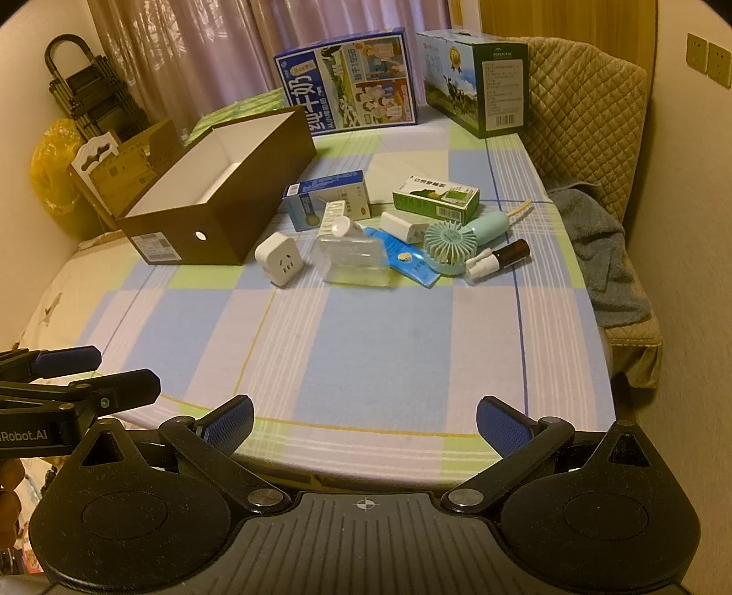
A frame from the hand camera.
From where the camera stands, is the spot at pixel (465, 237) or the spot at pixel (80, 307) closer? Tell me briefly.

The spot at pixel (465, 237) is the nearer one.

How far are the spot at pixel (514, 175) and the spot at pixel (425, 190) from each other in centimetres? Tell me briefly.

Best guess: 18.1 centimetres.

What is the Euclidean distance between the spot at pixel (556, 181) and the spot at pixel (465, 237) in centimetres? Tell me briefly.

That's roughly 59.6 centimetres.

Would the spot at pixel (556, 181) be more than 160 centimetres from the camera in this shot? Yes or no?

No.

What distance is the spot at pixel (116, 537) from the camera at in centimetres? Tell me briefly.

3.6 centimetres from the camera.

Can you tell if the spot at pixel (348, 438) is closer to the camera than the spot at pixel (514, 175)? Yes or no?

Yes.

